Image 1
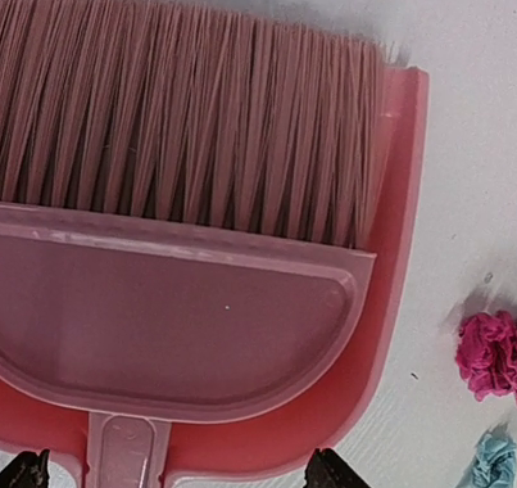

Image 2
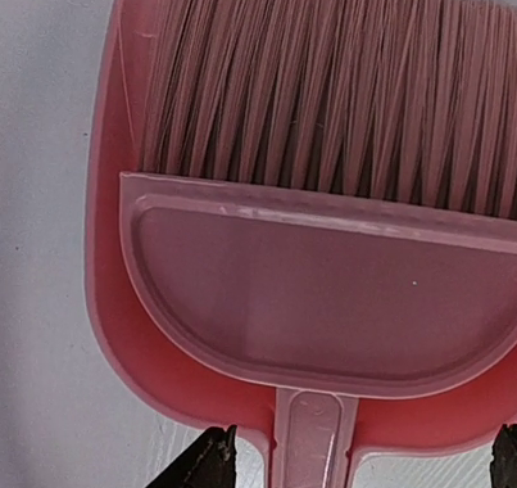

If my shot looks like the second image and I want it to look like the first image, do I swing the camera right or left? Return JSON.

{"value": "right"}

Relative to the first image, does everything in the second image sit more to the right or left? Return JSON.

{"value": "right"}

